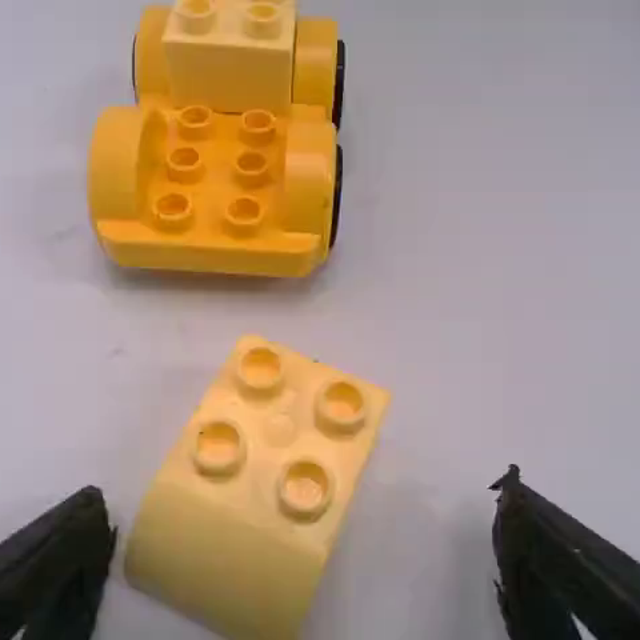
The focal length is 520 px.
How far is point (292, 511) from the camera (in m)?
0.084
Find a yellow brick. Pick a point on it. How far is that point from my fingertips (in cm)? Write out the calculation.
Where the fingertips would meet: at (303, 514), depth ≈ 9.5 cm
Yellow brick: at (240, 519), depth ≈ 8.4 cm
Forward = object depth - fingertip depth = 8.4 - 9.5 = -1.1 cm
Right of the fingertips ≈ -1.0 cm
Down from the fingertips ≈ -0.3 cm
Total distance = √(forward² + right² + down²) = √((-1.1)² + (-1.0)² + (-0.3)²) = 1.5 cm
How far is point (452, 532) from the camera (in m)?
0.104
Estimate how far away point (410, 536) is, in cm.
10.3
